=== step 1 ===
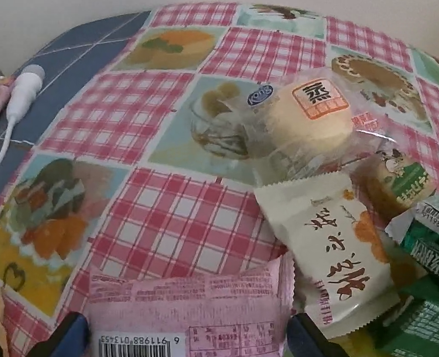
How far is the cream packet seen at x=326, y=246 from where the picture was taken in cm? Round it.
12cm.
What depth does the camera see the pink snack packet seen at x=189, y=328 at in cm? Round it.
9cm.
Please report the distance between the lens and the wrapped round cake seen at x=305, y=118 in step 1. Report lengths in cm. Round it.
14cm.
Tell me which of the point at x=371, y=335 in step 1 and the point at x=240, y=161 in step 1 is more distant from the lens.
The point at x=240, y=161 in step 1.
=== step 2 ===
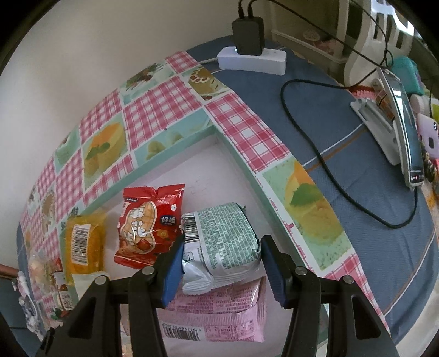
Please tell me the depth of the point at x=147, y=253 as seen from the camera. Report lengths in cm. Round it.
13cm.
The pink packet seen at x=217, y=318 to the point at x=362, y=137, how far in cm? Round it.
25cm.
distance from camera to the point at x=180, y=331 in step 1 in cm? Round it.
9cm.
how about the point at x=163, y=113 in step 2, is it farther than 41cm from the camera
No.
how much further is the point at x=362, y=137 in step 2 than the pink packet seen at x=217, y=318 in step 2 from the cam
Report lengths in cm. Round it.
6cm.
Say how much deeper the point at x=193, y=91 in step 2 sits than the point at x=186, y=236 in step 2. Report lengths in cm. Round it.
12cm.
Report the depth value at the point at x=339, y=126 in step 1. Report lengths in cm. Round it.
14cm.
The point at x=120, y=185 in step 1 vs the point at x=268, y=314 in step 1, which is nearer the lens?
The point at x=268, y=314 in step 1.
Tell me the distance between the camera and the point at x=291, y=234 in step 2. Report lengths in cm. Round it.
14cm.
